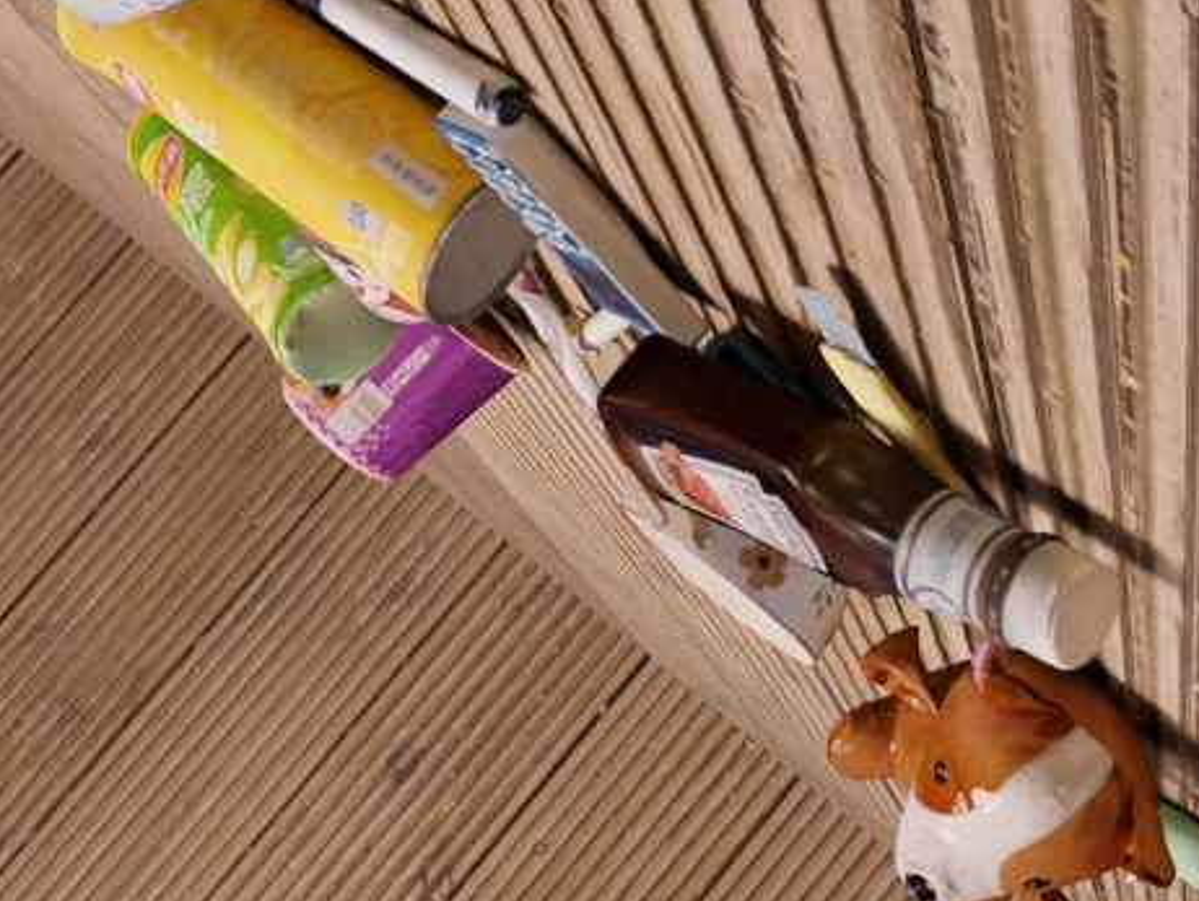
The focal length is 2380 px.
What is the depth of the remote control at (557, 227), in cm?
86.1
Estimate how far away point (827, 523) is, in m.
0.77
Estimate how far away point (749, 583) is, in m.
1.04
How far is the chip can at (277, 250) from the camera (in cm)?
125.0
